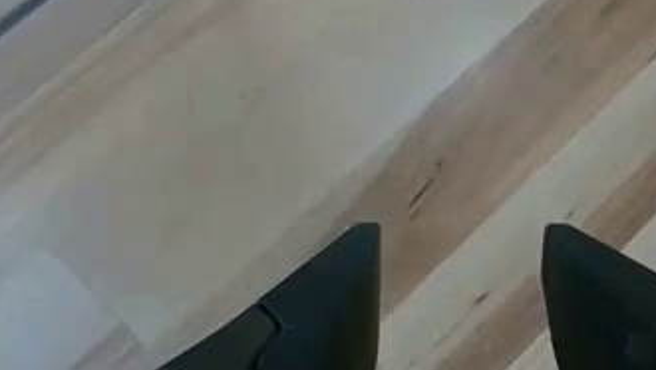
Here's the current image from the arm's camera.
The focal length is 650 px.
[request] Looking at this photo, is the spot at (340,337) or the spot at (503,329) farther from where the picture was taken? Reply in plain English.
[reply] The spot at (503,329) is further away.
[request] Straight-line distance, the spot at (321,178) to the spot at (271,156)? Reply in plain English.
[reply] My estimate is 1.8 cm.
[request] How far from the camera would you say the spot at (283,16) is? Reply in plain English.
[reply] 21.3 cm.
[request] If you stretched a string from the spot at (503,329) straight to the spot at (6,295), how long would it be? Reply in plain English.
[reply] Best guess: 15.8 cm.
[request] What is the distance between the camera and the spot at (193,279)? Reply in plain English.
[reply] Its depth is about 21.2 cm.
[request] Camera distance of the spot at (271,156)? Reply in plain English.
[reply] Estimated at 21.4 cm.
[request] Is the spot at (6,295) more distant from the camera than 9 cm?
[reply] yes
